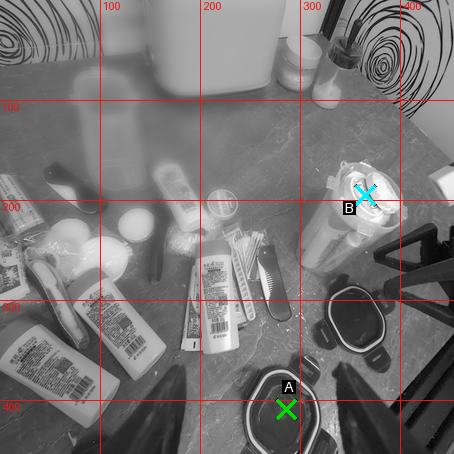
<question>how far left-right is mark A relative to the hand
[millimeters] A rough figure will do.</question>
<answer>Right by 30 mm.</answer>
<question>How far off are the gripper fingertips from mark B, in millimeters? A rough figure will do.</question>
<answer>Approximately 214 mm.</answer>
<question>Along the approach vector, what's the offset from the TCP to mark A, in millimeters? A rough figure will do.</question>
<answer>Approximately 103 mm.</answer>
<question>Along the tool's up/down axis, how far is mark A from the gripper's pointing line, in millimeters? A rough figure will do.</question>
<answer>Down by 203 mm.</answer>
